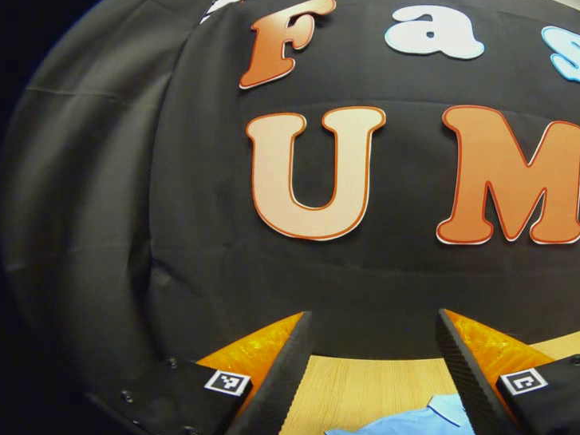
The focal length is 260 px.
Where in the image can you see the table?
(345, 390)

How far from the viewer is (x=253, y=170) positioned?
598 millimetres

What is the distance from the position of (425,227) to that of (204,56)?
2.786ft

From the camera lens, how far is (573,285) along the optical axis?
29.5 cm

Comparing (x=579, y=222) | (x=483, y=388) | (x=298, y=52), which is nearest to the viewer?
(x=483, y=388)

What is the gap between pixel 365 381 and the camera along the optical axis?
471 millimetres

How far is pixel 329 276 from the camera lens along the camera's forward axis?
0.549 metres

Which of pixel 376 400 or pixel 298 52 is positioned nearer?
pixel 376 400

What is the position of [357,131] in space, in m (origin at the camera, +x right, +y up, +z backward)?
(0.129, 0.201, -0.480)

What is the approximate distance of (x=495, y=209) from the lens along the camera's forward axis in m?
0.370

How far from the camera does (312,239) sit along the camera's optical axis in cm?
54.7

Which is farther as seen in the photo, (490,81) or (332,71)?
(332,71)

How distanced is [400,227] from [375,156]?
0.173 metres

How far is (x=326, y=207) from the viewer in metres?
0.525

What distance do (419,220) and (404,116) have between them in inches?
9.61

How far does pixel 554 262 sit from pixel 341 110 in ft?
2.027

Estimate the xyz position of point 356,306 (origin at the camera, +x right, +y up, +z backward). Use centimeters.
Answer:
(13.8, -23.2, -53.3)

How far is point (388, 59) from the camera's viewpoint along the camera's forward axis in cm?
44.3
